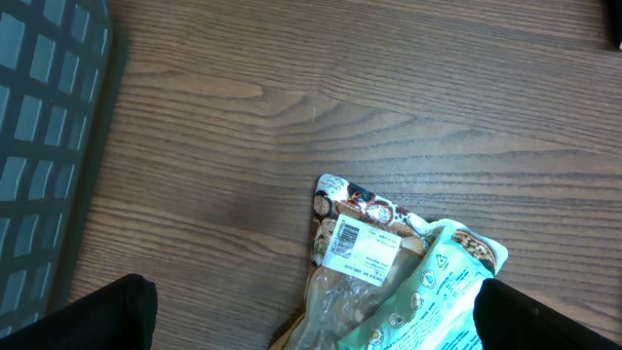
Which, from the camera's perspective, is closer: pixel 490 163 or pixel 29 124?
pixel 29 124

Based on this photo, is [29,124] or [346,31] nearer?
[29,124]

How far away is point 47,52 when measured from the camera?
196mm

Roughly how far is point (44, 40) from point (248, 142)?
14.6 centimetres

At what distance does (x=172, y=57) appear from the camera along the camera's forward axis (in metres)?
0.293

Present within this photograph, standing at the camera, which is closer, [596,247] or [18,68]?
[18,68]

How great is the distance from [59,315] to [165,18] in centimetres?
29.4

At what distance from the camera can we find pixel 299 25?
0.952 ft

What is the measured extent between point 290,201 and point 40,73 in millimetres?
184

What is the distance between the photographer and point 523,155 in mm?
272

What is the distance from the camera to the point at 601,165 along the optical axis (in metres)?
0.269

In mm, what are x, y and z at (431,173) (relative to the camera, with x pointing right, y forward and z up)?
(100, 275, 1)

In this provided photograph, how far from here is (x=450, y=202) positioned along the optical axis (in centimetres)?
27.3

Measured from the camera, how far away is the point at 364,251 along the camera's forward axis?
0.242m

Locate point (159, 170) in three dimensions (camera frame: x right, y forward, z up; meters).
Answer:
(-0.130, 0.286, 0.003)

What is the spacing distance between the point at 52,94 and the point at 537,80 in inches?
14.11

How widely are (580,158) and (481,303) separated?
0.829ft

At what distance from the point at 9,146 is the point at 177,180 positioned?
116mm

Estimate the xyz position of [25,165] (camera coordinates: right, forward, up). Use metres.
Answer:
(-0.170, 0.196, 0.005)

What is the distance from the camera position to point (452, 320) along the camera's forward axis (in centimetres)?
22.6

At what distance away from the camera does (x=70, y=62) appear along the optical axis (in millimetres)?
215
